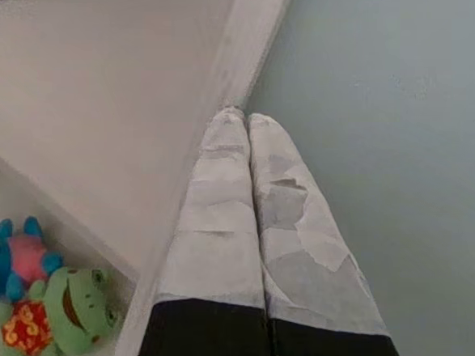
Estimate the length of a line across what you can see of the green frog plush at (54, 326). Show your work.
Real span ~ 12.1 cm
Opposite edges: (38, 280), (65, 354)
Apparent span = sqrt((65 - 38)**2 + (354 - 280)**2) = 79 px
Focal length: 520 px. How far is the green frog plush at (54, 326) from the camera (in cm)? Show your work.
Distance from the camera = focal length * real span / apparent span = 520 * 12.1 / 79 = 79.6 cm
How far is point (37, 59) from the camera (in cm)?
55.6
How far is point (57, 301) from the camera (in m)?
0.80
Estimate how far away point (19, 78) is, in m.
0.53
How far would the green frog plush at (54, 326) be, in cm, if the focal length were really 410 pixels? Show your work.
Distance from the camera = focal length * real span / apparent span = 410 * 12.1 / 79 = 62.8 cm
